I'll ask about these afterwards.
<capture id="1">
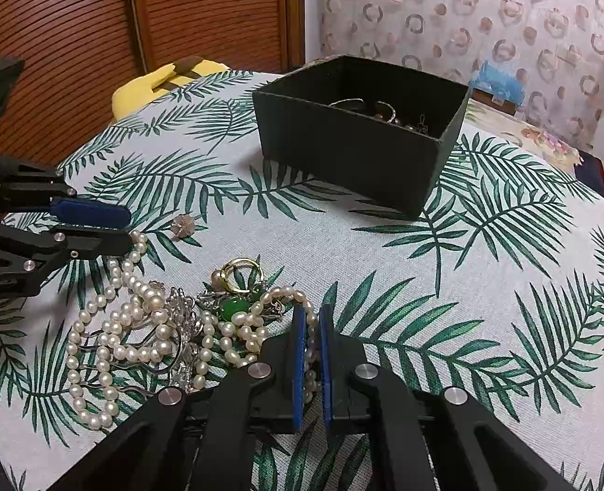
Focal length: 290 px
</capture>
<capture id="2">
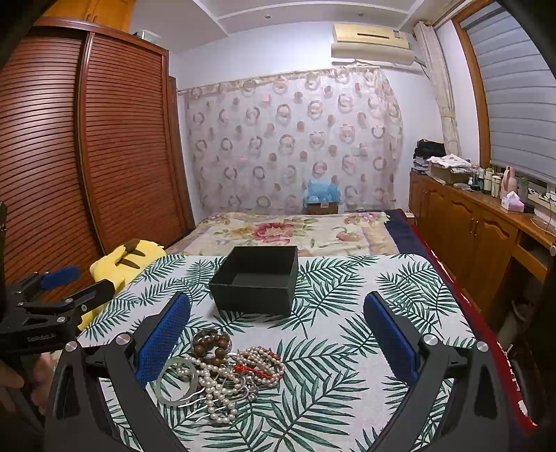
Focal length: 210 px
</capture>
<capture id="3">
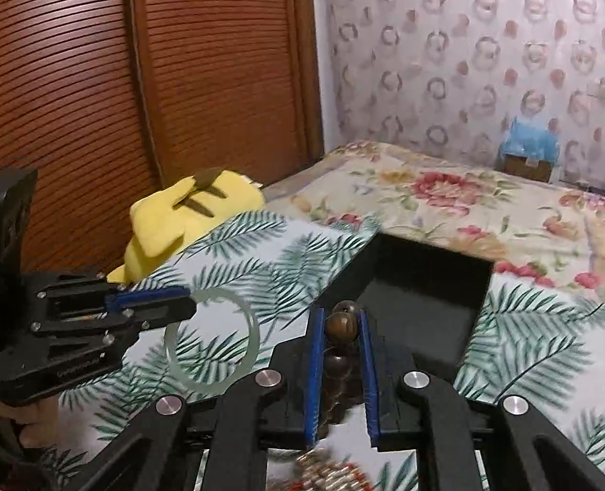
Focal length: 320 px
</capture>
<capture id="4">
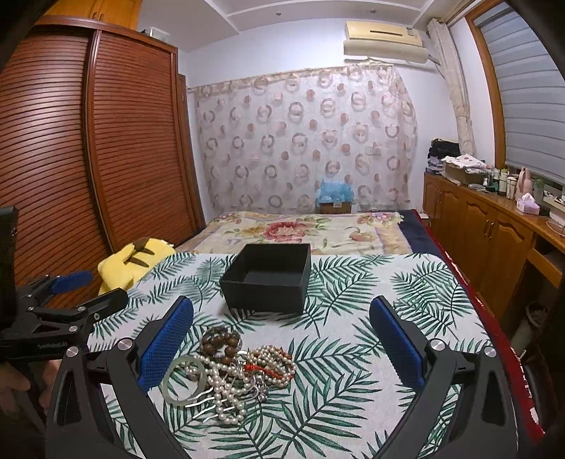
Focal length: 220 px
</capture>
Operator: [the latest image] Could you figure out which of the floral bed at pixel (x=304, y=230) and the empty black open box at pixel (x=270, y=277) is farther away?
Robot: the floral bed
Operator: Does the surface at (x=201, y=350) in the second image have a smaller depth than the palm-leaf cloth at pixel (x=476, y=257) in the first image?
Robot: no
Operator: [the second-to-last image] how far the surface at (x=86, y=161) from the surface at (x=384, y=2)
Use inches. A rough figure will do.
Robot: 77 inches
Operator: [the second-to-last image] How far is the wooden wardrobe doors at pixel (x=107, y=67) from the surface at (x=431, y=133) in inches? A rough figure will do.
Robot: 75 inches
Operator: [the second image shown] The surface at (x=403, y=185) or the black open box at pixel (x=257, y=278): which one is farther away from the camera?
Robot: the surface at (x=403, y=185)
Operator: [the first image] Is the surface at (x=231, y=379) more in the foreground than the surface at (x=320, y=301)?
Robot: yes
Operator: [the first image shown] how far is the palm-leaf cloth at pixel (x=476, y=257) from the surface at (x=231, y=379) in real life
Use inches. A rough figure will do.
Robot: 6 inches
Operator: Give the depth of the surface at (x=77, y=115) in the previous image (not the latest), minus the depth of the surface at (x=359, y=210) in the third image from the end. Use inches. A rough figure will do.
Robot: -58 inches
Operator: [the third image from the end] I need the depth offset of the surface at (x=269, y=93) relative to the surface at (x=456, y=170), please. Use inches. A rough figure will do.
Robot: 28 inches
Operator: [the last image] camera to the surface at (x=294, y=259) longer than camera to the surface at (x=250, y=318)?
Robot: yes
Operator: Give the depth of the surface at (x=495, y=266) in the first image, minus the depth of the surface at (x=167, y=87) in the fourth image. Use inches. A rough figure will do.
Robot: -35 inches
